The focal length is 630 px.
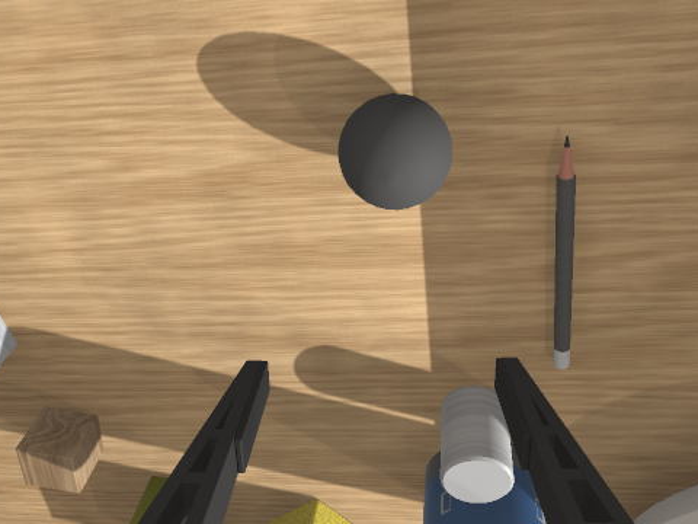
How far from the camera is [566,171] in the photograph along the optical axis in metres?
0.25

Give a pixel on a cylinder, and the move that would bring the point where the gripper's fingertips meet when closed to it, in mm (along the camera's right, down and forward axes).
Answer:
[474, 446], offset (51, 60, 143)

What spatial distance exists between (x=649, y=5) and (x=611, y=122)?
1.71 inches

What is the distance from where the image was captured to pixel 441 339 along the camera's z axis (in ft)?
1.03

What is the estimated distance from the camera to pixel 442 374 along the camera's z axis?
326 millimetres

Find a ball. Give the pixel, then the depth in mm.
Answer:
(394, 152), 214 mm

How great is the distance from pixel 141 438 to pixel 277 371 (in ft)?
0.36

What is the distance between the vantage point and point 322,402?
0.35 metres

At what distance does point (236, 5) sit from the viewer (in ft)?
0.77

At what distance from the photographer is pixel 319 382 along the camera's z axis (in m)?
0.34

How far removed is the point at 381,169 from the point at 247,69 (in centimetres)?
7.3

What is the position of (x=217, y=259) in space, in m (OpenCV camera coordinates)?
(-0.062, -0.001, 0.302)

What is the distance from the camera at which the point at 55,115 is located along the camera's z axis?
0.27 meters

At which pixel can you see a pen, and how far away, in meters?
(564,256), 0.267 meters

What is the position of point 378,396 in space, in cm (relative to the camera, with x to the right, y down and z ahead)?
(1.6, 7.3, 34.1)

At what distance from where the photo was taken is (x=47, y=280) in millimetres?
324

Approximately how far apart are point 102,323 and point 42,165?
9.1 centimetres

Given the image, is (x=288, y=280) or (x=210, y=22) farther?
(x=288, y=280)
